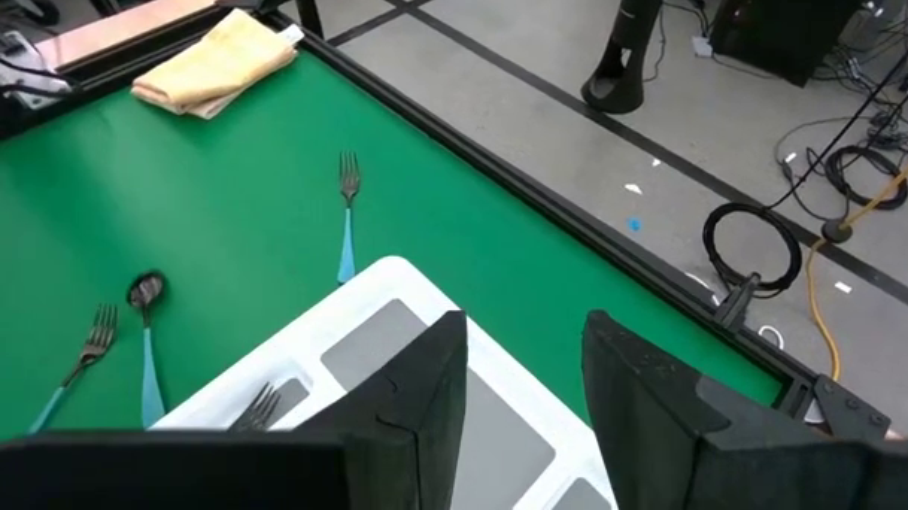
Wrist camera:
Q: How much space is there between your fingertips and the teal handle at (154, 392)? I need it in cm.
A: 43.9
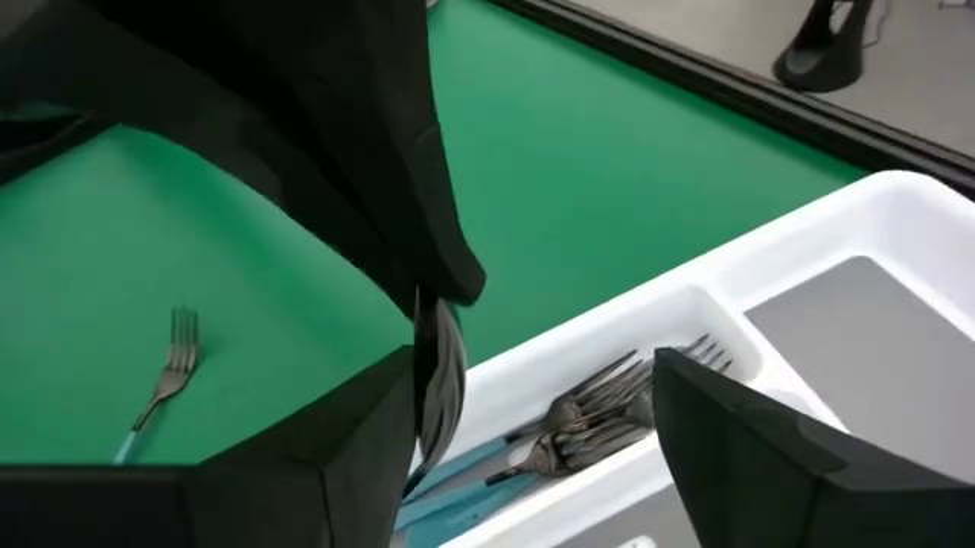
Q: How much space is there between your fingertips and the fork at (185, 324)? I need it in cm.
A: 31.1
